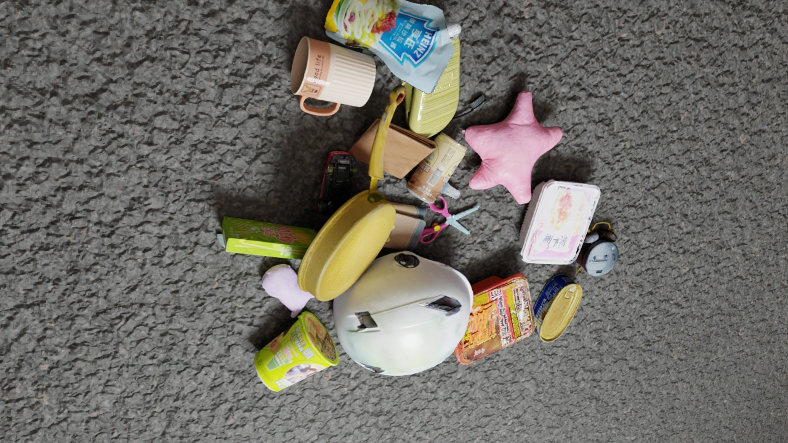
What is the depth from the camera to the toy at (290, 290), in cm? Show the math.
Edge pixels: (267, 269), (305, 305)
Real size parallel to the image plane ≈ 9.1 cm
Size in pixels = √((305 - 267)² + (305 - 269)²) = 52 px
Focal length ≈ 560 px
Depth = focal length × real size / size in pixels = 560 × 9.1 / 52 = 98.0 cm
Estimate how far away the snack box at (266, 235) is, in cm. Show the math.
Edge pixels: (218, 234), (308, 247)
Real size parallel to the image plane ≈ 14.7 cm
Size in pixels = √((308 - 218)² + (247 - 234)²) = 91 px
Depth = focal length × real size / size in pixels = 560 × 14.7 / 91 = 90.5 cm
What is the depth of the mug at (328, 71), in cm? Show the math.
Edge pixels: (290, 74), (375, 74)
Real size parallel to the image plane ≈ 12.8 cm
Size in pixels = 375 - 290 = 85 px
Depth = focal length × real size / size in pixels = 560 × 12.8 / 85 = 84.3 cm
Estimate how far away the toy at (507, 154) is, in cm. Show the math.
Edge pixels: (521, 91), (521, 204)
Real size parallel to the image plane ≈ 20.1 cm
Size in pixels = 204 - 91 = 113 px
Depth = focal length × real size / size in pixels = 560 × 20.1 / 113 = 99.6 cm
